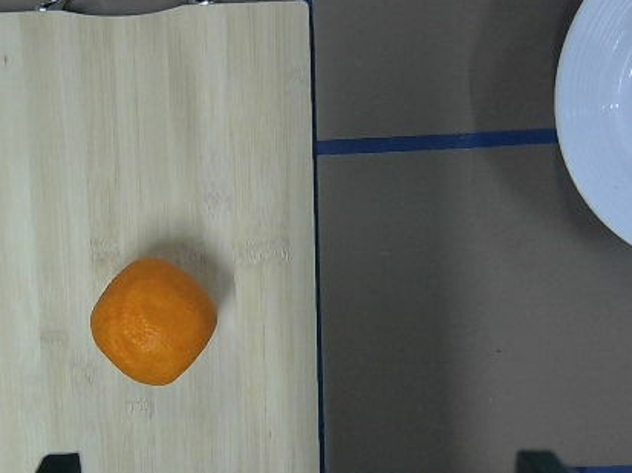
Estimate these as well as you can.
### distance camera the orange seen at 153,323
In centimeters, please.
41.6 centimeters.

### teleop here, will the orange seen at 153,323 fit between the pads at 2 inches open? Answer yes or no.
No.

